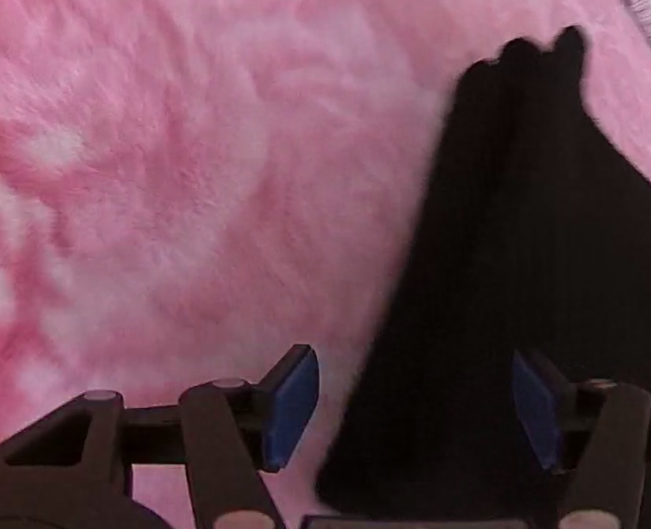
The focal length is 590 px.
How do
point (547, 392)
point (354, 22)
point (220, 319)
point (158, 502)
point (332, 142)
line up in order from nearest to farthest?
point (547, 392)
point (158, 502)
point (220, 319)
point (332, 142)
point (354, 22)

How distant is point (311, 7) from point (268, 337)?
0.149 m

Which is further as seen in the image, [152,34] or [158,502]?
[152,34]

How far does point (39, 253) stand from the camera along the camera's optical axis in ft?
0.445

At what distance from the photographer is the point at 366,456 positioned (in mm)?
172

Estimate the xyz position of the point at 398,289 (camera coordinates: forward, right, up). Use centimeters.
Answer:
(21.8, 2.7, -0.9)

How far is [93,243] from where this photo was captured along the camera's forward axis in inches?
5.80

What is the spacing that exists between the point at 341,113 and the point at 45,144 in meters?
0.126

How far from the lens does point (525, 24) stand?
1.437 ft

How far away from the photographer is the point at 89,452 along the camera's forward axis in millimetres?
81

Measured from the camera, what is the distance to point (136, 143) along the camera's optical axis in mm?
164

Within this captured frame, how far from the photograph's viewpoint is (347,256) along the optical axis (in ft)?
0.694

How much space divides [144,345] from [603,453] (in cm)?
11.6

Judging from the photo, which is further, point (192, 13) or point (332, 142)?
point (332, 142)

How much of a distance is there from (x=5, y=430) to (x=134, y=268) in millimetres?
56

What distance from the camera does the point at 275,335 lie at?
0.180 m

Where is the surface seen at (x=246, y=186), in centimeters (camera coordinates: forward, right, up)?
(18.9, -2.6, 2.5)
